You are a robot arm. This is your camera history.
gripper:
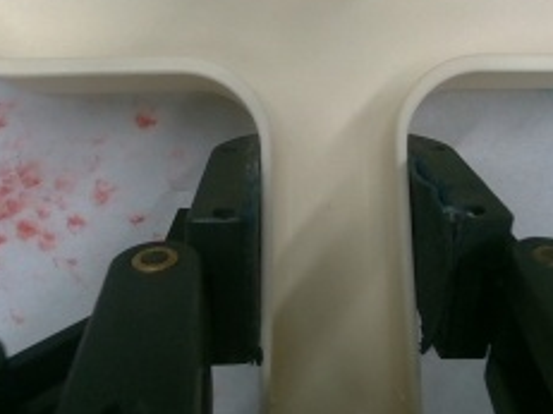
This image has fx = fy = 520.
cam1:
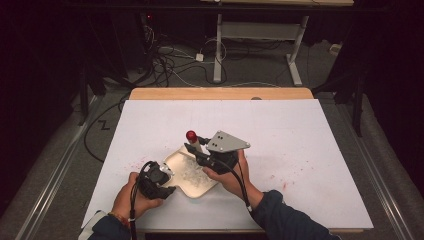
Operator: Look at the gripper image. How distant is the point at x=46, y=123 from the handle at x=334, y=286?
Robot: 7.0 cm
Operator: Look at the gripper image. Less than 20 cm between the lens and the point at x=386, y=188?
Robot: yes
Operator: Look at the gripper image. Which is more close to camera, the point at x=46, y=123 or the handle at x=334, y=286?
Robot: the handle at x=334, y=286
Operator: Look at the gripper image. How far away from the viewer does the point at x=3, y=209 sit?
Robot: 11.0 cm
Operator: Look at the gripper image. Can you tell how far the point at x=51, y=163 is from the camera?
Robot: 11.1 cm
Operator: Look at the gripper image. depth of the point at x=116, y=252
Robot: 10.8 cm
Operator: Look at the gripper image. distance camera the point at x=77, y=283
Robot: 10.8 cm
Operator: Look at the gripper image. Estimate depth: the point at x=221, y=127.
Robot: 10.3 cm
